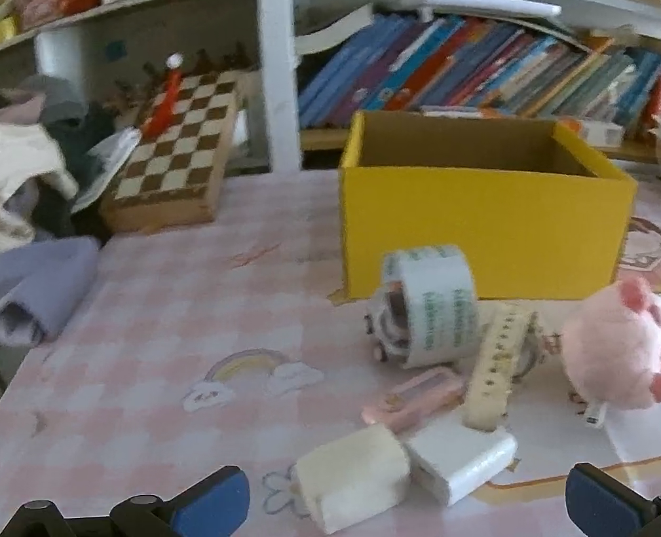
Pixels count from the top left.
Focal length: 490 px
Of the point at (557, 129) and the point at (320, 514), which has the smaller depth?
the point at (320, 514)
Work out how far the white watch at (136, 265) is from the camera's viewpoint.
not in this picture
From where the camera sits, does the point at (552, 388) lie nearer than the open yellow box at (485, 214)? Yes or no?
yes
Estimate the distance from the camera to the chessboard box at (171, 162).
approximately 594 mm
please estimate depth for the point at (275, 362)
approximately 358 mm
